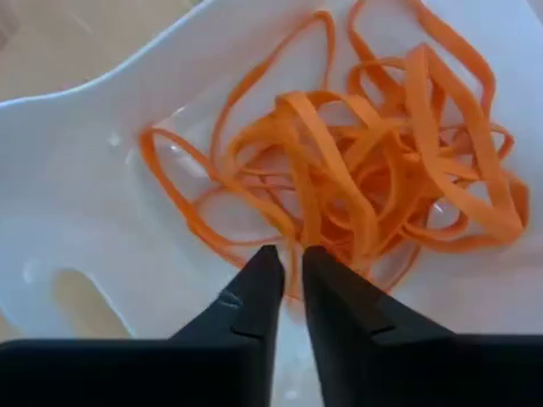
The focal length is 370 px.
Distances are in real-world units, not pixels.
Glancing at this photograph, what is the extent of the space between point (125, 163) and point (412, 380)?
14.6cm

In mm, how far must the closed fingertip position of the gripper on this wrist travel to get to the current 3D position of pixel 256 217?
54

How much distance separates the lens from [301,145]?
139 mm

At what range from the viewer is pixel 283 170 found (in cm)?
15.2

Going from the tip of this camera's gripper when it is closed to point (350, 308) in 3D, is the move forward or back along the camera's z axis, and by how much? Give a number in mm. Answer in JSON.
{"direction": "back", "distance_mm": 41}

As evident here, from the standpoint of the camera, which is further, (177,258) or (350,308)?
(177,258)

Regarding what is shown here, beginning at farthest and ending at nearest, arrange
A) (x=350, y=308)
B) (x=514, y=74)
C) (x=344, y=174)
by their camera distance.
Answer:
(x=514, y=74)
(x=344, y=174)
(x=350, y=308)

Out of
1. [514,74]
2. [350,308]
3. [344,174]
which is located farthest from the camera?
[514,74]

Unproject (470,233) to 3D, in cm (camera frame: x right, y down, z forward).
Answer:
(8.1, 1.2, 15.3)

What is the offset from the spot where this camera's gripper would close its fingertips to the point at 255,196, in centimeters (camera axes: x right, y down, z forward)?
(-1.4, -2.1, 4.5)

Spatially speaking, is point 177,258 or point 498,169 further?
point 177,258

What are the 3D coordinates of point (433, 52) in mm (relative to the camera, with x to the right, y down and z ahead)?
(62, -58, 142)

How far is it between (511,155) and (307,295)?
11.6cm

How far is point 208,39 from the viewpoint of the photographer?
151 mm

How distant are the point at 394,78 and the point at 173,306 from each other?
13.8 cm

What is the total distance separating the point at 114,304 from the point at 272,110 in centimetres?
11.6

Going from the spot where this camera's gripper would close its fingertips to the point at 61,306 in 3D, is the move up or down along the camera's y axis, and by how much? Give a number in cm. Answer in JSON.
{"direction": "down", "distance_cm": 3.2}

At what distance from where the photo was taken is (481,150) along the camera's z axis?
13.4 centimetres

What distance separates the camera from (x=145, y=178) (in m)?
0.162

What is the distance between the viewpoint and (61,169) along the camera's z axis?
0.151 m

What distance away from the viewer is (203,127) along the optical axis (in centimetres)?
15.7

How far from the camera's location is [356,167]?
0.433 ft

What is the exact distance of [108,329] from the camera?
0.571 feet

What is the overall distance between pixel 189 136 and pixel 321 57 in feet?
0.210

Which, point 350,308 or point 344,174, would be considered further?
point 344,174

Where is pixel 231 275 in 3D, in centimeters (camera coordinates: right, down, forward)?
(-1.8, 3.2, 16.6)

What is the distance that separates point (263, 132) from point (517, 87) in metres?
0.105
